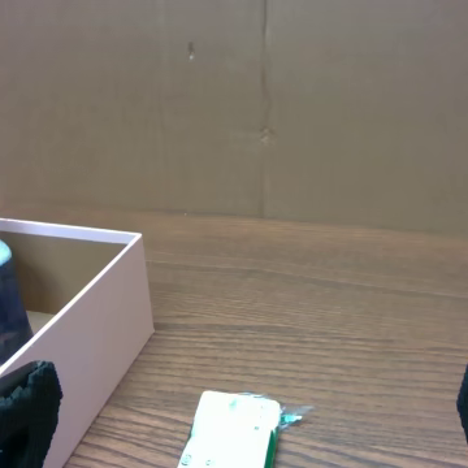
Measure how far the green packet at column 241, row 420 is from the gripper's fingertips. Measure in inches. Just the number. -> 8.2
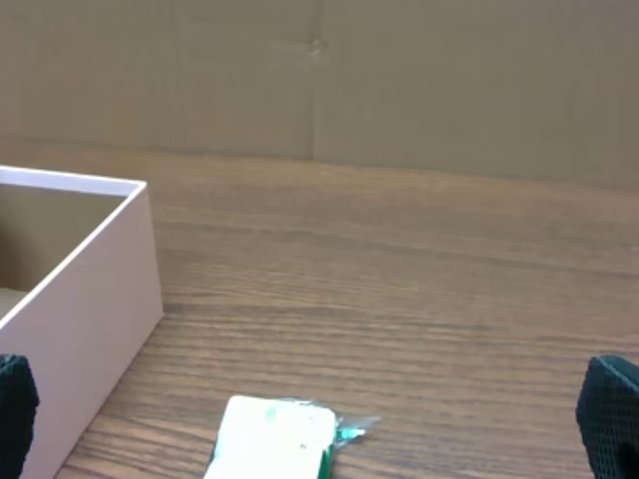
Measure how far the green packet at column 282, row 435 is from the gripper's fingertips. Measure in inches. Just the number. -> 8.2
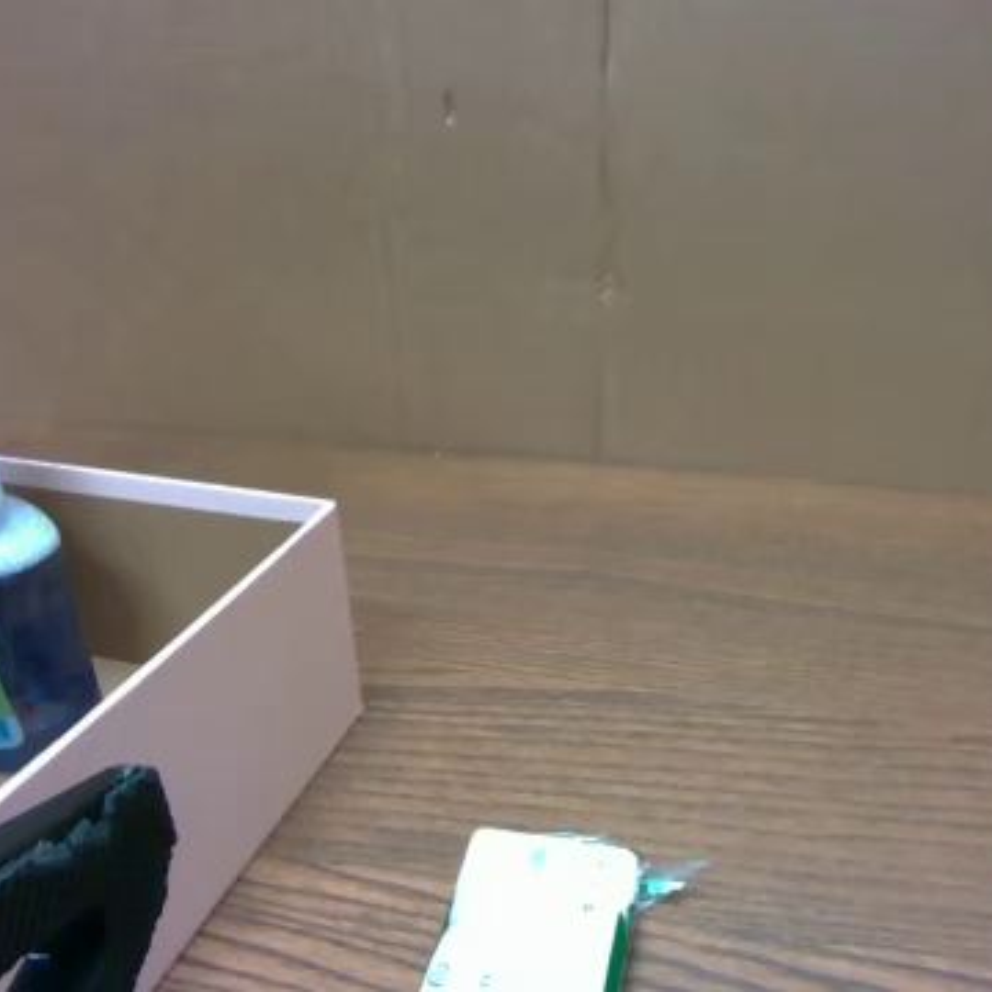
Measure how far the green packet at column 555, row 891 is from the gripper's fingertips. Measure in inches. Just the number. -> 8.1
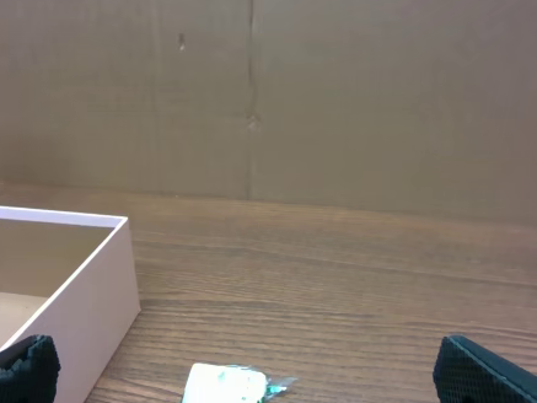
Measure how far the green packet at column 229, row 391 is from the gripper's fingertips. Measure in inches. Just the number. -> 8.1
